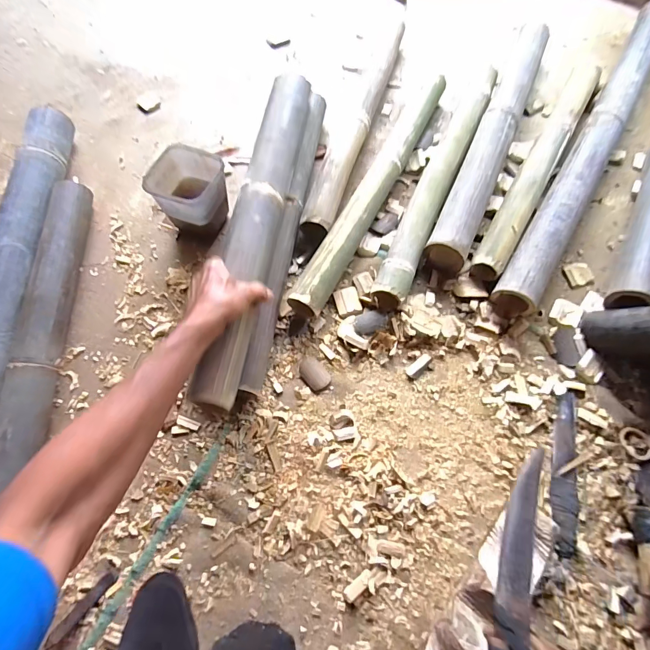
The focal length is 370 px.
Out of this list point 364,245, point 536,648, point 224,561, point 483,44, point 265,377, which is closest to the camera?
point 536,648

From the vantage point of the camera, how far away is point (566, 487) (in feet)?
1.793

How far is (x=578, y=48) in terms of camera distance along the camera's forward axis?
971 millimetres

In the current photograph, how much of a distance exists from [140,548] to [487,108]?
1.019 m

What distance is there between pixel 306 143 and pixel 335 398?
49.1cm

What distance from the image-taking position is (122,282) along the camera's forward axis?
677 millimetres

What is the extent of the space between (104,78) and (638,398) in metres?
1.237

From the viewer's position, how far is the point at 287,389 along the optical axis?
61.2 cm

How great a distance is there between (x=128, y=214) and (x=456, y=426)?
0.715 meters

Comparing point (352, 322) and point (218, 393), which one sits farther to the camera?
point (352, 322)

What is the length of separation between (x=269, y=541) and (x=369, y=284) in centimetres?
43.4

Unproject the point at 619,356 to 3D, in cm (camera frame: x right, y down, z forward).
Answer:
(49.3, 5.3, 62.3)

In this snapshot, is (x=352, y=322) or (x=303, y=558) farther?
(x=352, y=322)

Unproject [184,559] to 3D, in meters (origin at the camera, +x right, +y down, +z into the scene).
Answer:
(-0.197, 0.329, 0.522)

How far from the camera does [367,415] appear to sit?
0.600m

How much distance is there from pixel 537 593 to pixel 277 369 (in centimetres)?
47.6

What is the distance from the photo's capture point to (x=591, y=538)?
0.528 m

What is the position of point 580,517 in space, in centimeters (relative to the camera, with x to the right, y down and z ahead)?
(36.9, 27.8, 53.6)

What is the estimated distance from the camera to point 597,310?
65.2 centimetres

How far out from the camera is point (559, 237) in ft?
2.140

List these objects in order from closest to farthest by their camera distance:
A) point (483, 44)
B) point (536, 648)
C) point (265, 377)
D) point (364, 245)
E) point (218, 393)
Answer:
point (536, 648)
point (218, 393)
point (265, 377)
point (364, 245)
point (483, 44)

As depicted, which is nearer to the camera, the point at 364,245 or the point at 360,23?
the point at 364,245

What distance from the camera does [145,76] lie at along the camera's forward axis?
843mm
